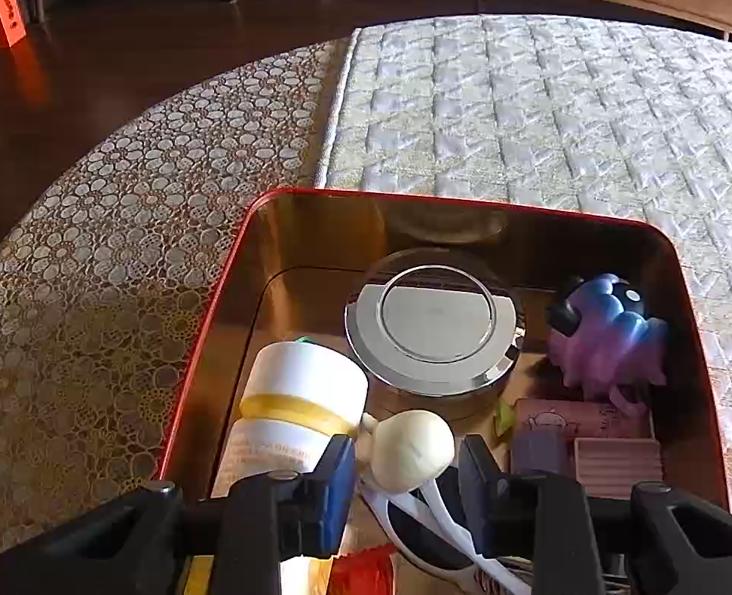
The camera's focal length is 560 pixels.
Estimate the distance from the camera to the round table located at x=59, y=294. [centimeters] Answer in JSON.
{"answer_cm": 29.0}
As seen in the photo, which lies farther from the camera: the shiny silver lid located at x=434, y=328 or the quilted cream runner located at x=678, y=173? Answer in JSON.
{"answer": "quilted cream runner"}
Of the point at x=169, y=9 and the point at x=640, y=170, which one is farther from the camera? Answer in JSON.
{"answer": "point at x=169, y=9"}
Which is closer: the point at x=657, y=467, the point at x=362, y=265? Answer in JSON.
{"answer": "point at x=657, y=467"}
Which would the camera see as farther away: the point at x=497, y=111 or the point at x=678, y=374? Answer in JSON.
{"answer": "point at x=497, y=111"}
